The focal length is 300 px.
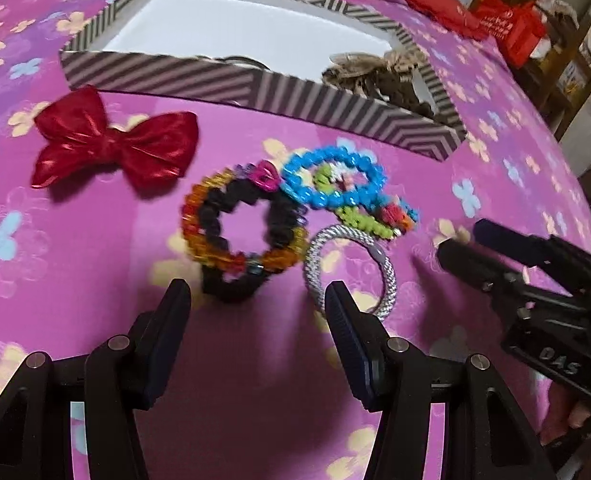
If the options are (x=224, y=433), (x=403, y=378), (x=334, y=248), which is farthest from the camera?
(x=334, y=248)

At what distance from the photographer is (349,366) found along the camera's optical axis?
90 millimetres

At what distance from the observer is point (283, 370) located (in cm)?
13.2

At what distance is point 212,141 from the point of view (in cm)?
17.4

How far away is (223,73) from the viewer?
0.531 feet

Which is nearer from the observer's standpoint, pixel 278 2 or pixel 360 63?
pixel 360 63

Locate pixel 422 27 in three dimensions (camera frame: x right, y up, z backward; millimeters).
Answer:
(290, 438, -468)

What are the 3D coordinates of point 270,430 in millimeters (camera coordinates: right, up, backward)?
(-9, -90, -118)

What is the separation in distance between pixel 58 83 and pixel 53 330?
0.20 meters

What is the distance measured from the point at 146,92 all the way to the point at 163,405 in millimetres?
197

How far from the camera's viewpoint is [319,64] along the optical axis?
247 mm

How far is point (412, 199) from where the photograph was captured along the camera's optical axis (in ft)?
0.68

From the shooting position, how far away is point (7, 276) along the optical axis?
0.10 meters

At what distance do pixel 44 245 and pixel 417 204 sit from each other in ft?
0.79

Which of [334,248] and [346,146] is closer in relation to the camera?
[334,248]

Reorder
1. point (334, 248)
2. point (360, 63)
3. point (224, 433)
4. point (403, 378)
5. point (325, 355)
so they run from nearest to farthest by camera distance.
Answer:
point (403, 378)
point (224, 433)
point (325, 355)
point (334, 248)
point (360, 63)

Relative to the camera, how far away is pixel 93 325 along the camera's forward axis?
11.1 centimetres

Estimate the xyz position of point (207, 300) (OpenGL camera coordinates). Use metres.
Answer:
(-0.041, -0.029, -0.135)

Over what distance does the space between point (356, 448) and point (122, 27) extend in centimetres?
38.4

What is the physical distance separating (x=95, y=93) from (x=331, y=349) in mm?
205

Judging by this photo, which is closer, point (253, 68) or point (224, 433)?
point (224, 433)

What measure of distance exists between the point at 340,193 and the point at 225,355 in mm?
108

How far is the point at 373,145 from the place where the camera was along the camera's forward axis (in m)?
0.22
